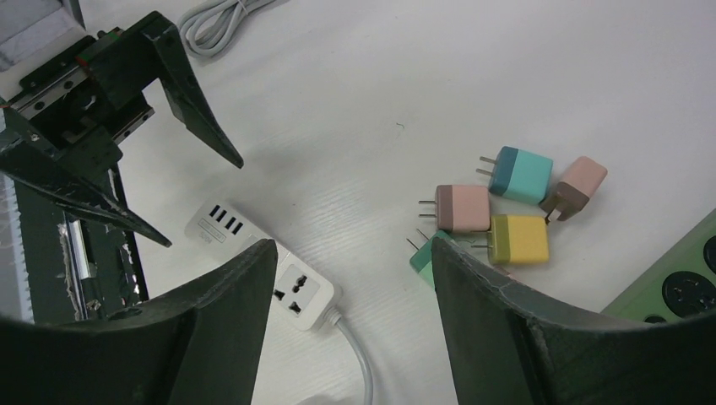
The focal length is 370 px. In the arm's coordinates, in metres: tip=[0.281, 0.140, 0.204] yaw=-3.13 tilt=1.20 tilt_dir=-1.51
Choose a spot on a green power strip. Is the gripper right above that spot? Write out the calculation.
Green power strip: pixel (669, 294)
Going straight down, the gripper lands at: (381, 287)
Gap right in the picture ≈ 0.220 m
Gap up in the picture ≈ -0.013 m
Picture right, in the arm's axes = (cos(yaw), sin(yaw)) = (cos(-3.13), sin(-3.13)) = (-1.000, -0.012)
Picture up, in the arm's axes = (-sin(yaw), cos(yaw)) = (0.012, -1.000)
Move = gap right × picture right + gap up × picture up = 0.220 × (-1.000, -0.012) + (-0.013) × (0.012, -1.000) = (-0.220, 0.010) m
Target = tip + move = (0.281, 0.140) + (-0.220, 0.010) = (0.061, 0.150) m
Distance to move = √((-0.220)² + 0.010²) = 0.220 m
Lined up (within 0.02 m)? 0.220 ≥ 0.02, so no
